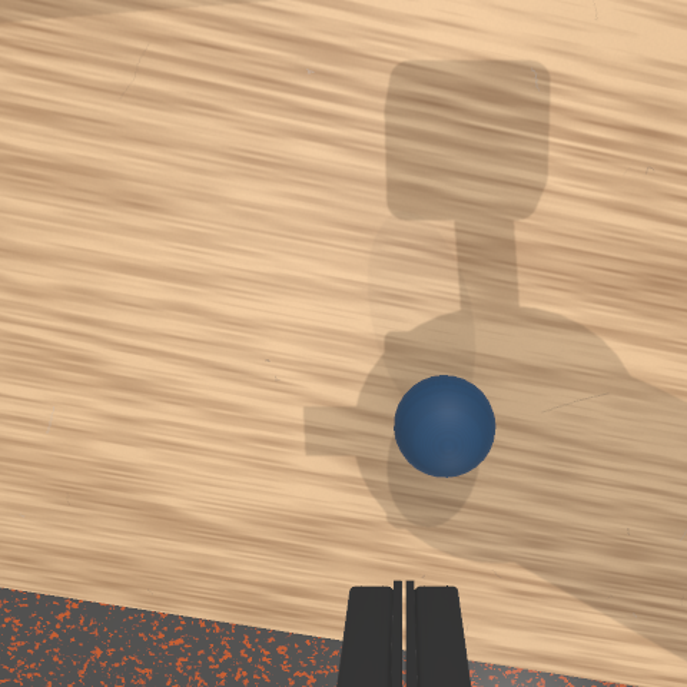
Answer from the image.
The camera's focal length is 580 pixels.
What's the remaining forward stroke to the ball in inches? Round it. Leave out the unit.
3
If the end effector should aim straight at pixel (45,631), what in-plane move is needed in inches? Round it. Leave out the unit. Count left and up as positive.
(+5, -3)
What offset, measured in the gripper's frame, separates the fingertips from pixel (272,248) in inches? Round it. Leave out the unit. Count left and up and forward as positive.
(+2, +2, +4)
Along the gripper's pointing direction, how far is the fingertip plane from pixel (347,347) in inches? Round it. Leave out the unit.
4
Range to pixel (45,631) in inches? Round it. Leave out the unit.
9
